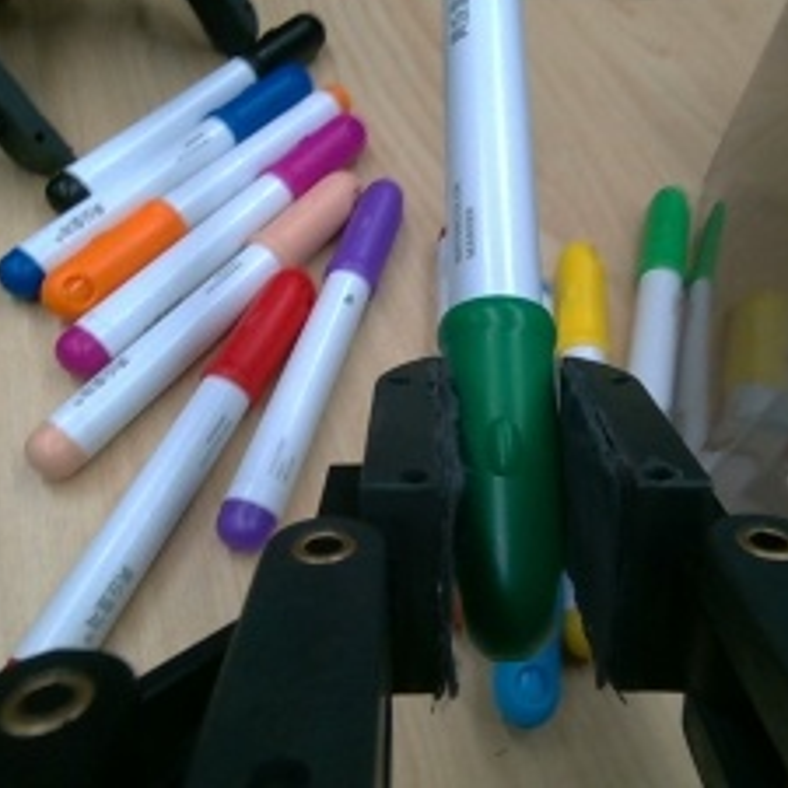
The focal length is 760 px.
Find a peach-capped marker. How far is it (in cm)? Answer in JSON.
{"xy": [134, 376], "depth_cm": 20.3}
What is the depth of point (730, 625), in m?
0.063
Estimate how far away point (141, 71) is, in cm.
29.3
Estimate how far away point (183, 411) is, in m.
0.203
